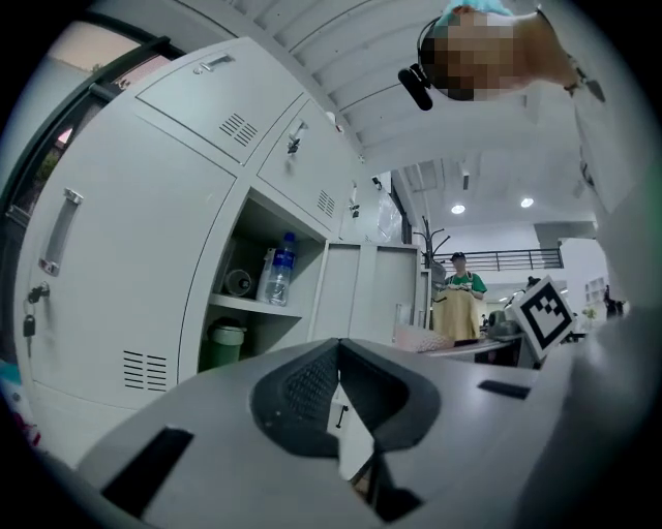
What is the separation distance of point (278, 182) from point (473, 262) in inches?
273.13

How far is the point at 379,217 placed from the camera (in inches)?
31.07

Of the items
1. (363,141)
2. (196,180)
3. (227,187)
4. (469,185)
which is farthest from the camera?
(469,185)

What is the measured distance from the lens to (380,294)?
1.220 feet

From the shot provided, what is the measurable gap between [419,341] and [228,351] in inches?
15.15

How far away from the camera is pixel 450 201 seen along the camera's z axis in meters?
4.457

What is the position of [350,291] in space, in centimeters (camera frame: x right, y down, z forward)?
(4.5, 7.1, 38.9)

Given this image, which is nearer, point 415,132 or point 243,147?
point 243,147

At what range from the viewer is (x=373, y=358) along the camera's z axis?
78mm

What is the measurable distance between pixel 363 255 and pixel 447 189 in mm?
5681

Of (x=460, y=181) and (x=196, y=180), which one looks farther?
(x=460, y=181)

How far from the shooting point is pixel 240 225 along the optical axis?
1.451 ft

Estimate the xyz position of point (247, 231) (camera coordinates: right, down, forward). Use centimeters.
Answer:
(-28.8, -11.0, 48.8)

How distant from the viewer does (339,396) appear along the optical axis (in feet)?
1.010

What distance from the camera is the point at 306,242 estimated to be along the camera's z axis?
50.9cm

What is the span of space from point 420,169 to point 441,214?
2311mm

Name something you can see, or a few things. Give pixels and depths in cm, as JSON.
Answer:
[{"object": "green container", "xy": [224, 344], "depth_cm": 29.1}]

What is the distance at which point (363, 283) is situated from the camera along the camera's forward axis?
0.381 metres
